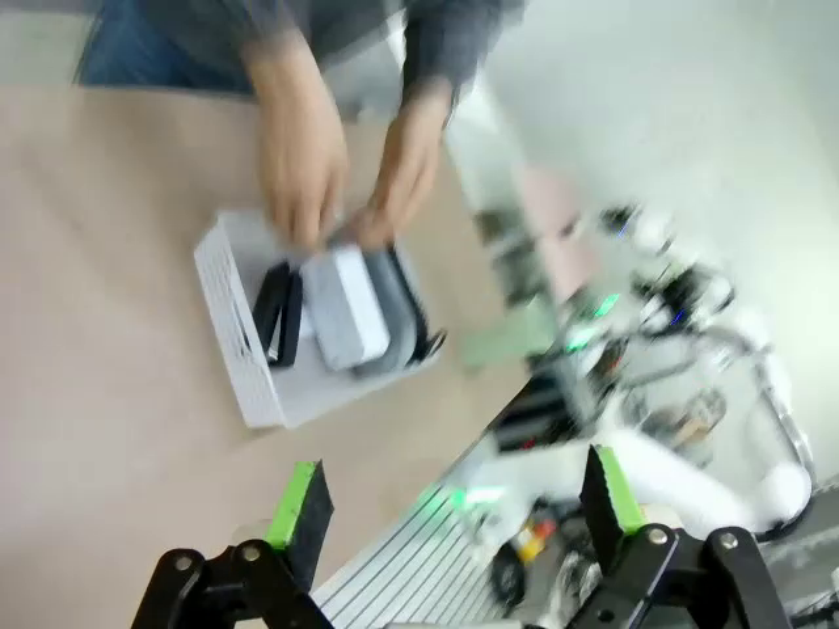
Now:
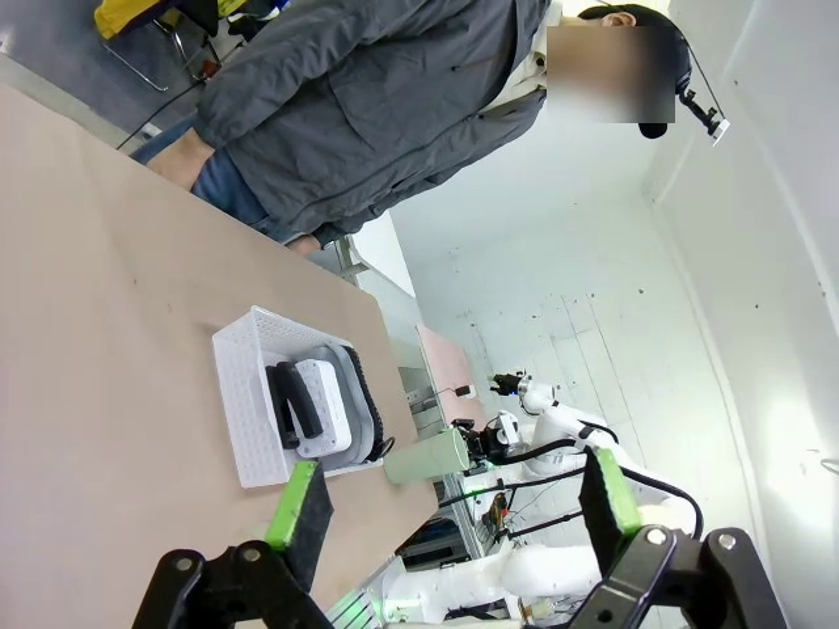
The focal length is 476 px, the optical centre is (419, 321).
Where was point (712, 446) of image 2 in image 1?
[825, 297]
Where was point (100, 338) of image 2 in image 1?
[41, 307]
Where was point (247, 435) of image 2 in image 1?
[241, 369]
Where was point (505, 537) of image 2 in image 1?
[613, 392]
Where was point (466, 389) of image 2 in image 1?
[570, 229]
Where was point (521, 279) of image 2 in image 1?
[618, 110]
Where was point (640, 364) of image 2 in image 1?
[751, 203]
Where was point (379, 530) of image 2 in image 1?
[445, 429]
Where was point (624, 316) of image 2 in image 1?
[732, 149]
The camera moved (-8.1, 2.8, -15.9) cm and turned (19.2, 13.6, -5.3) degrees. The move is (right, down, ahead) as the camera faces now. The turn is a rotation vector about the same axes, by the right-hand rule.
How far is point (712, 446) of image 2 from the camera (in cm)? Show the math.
In image 1: (825, 297)
Lens distortion: too large to triangulate
Estimated depth ≈ 313.4 cm
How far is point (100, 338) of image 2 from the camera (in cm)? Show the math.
In image 1: (41, 307)
Lens distortion: too large to triangulate
Estimated depth ≈ 37.8 cm
